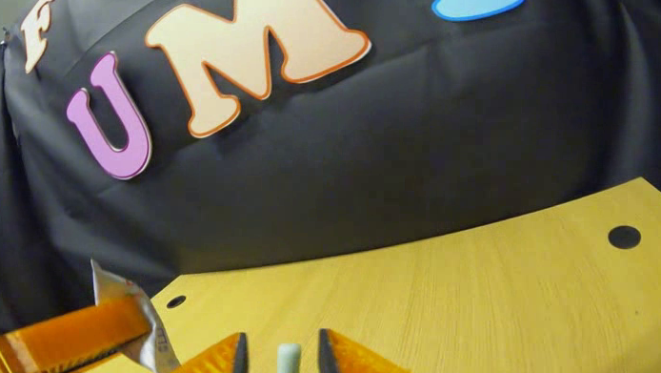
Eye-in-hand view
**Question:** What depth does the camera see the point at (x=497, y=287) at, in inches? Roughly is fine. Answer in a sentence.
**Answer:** In camera coordinates, the point at (x=497, y=287) has a depth of 12 in.

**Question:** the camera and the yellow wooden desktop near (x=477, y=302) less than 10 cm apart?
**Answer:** no

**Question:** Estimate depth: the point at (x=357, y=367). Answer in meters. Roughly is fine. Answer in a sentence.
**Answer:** Relative to the camera, the point at (x=357, y=367) sits at a depth of 0.10 m.

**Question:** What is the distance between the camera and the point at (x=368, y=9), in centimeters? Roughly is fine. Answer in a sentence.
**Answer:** In camera coordinates, the point at (x=368, y=9) has a depth of 41 cm.

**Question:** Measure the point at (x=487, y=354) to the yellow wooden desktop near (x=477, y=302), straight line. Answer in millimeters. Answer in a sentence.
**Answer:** The 3D distance between the point at (x=487, y=354) and the yellow wooden desktop near (x=477, y=302) comes to 85 mm.

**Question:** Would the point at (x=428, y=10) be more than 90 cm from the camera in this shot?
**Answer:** no

